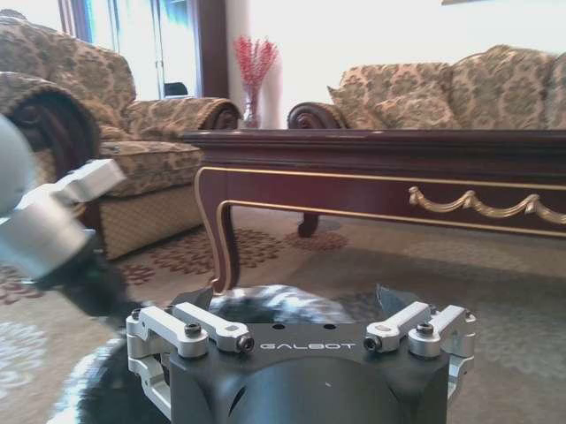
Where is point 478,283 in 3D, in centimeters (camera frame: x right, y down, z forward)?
(67.5, 23.6, 116.5)

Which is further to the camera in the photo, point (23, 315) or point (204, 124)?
point (204, 124)

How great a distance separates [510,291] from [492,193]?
589 mm

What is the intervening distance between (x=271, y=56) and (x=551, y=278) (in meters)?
2.555

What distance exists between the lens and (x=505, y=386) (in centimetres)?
69.9

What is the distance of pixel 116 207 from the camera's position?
49.93 inches

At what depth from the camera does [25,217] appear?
0.892ft

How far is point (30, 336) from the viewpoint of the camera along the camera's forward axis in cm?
87.7

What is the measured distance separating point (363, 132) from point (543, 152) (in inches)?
13.20

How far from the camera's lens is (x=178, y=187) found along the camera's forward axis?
5.072 feet

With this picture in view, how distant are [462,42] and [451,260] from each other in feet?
5.924

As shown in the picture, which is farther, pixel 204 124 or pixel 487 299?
pixel 204 124

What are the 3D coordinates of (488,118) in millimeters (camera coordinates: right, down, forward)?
(1292, -591, 2114)

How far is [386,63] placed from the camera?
2618mm

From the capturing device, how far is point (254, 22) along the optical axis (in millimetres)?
2999

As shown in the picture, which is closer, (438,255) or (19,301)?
(19,301)

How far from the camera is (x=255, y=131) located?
2.931 feet
